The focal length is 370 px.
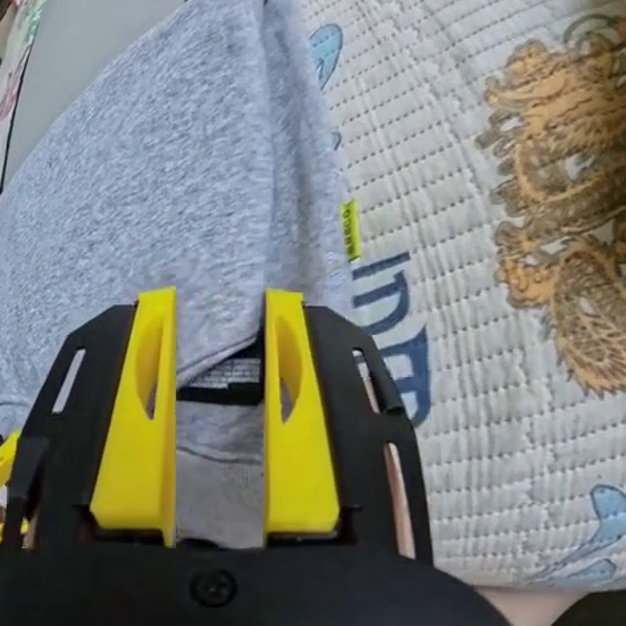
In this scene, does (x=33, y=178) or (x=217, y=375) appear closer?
(x=217, y=375)

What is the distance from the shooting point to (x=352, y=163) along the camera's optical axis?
0.264 meters

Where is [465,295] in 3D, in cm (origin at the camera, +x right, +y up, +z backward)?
(9.5, 1.0, -22.7)

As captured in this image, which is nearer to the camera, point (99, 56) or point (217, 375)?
point (217, 375)

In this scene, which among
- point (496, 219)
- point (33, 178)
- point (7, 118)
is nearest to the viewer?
point (496, 219)

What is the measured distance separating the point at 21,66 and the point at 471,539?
146.1cm

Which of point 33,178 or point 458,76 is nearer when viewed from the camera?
point 458,76

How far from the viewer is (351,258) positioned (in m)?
0.244

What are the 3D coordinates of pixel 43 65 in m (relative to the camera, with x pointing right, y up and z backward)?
(-0.588, 0.586, -0.593)

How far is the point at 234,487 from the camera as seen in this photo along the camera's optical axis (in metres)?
0.251

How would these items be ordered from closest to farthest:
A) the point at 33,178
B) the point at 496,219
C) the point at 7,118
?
the point at 496,219, the point at 33,178, the point at 7,118

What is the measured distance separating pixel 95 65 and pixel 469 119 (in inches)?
20.89

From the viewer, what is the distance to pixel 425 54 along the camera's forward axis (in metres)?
0.243

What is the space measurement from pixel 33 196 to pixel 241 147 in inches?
14.18

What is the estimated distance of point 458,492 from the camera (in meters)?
0.215

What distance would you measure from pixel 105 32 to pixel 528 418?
71.2cm

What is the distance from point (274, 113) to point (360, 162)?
8.2 cm

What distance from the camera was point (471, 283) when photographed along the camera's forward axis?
22.6cm

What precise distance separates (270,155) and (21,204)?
16.84 inches

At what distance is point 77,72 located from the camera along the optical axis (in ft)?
1.521

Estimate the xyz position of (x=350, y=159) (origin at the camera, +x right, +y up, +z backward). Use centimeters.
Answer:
(3.1, 11.2, -26.5)

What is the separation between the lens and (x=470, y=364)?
221mm

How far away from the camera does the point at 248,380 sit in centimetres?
26.1
